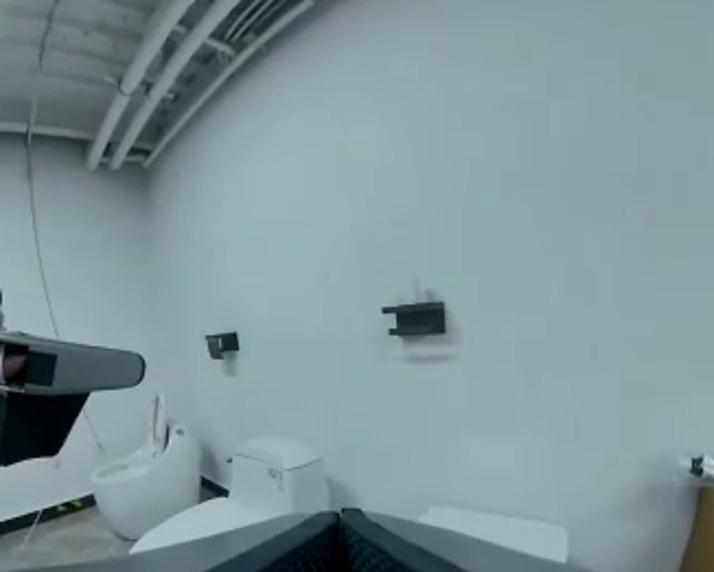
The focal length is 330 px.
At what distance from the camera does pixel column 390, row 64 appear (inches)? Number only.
44.5

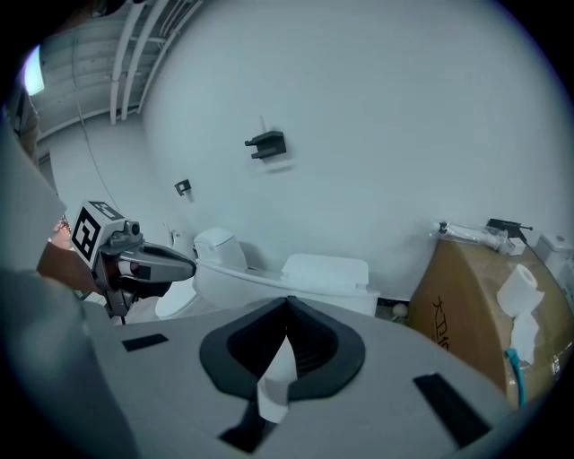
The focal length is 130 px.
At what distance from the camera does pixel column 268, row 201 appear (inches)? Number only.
31.9

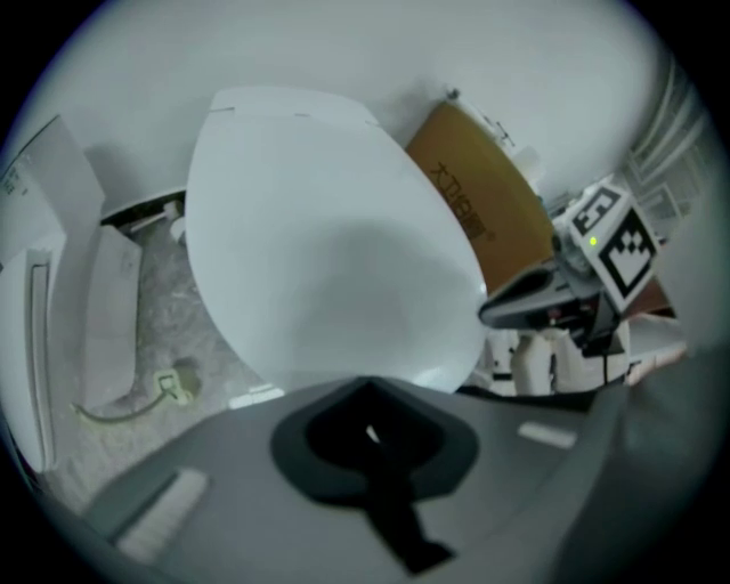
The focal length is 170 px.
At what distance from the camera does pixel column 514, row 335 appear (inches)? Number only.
46.9

